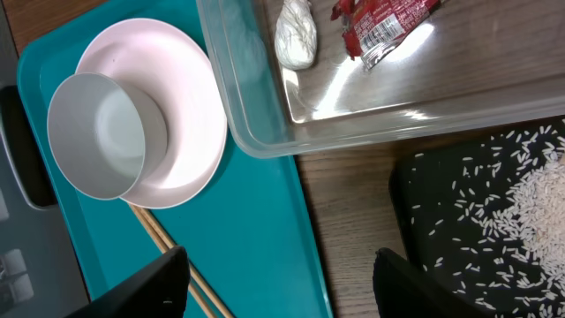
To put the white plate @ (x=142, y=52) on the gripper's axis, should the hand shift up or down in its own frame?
up
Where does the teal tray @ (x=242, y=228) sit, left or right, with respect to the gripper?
left
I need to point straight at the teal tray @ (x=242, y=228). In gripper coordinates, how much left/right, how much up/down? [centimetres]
left by 4.0 cm and down by 11.8 cm
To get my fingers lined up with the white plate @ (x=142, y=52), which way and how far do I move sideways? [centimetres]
left by 14.3 cm
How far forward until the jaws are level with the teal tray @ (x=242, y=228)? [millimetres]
168 mm
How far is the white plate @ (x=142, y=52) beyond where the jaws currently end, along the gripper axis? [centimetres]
23.7 cm
